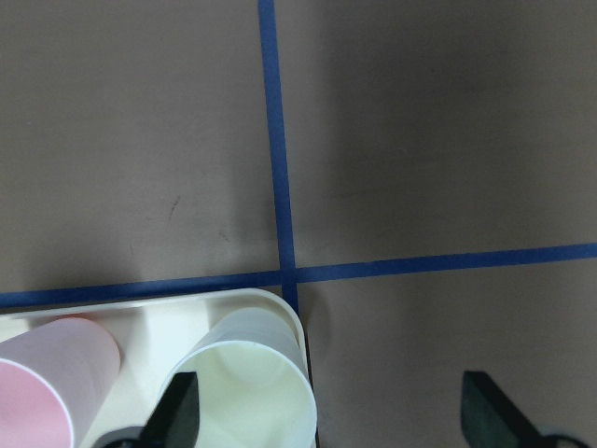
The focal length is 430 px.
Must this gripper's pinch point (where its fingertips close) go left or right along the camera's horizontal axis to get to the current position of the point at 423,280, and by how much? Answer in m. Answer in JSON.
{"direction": "right", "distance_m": 0.067}

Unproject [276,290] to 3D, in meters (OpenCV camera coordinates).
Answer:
(-0.016, 0.042, 0.283)

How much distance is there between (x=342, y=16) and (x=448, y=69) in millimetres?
72

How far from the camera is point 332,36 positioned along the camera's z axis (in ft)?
0.861

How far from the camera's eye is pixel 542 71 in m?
0.267

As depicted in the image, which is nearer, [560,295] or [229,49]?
[229,49]

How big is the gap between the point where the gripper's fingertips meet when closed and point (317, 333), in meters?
0.128

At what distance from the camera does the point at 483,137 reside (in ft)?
0.891

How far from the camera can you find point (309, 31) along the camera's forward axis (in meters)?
0.262

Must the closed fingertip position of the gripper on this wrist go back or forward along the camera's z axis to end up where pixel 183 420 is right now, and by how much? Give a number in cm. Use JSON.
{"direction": "back", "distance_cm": 3.4}

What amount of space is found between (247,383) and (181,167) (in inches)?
5.83

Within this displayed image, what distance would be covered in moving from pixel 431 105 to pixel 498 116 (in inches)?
1.69

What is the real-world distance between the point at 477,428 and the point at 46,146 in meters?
0.276

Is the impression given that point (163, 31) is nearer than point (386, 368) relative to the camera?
Yes

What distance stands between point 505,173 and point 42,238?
11.71 inches

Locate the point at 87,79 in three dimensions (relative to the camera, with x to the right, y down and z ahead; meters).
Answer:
(-0.130, -0.089, 0.264)

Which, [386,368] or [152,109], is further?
[386,368]

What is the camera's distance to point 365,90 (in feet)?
0.875

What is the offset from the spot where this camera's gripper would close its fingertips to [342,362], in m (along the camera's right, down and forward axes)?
(0.016, 0.034, 0.130)

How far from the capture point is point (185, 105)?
10.49 inches

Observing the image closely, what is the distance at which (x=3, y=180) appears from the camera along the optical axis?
10.66 inches

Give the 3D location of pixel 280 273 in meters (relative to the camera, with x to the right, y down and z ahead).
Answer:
(-0.013, 0.031, 0.282)

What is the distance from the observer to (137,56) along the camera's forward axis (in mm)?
262

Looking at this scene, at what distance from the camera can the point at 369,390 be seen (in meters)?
0.293

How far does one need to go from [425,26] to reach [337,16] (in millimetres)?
54
